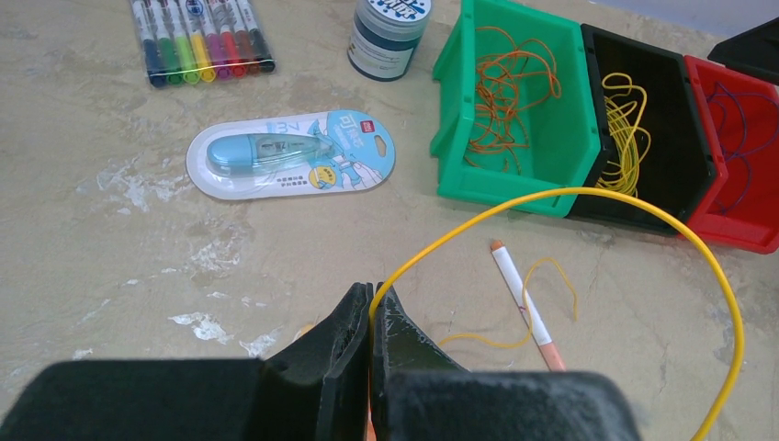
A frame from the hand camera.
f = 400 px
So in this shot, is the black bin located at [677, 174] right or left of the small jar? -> right
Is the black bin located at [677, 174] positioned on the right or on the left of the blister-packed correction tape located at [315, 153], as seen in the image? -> right
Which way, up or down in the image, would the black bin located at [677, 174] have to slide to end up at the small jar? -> up
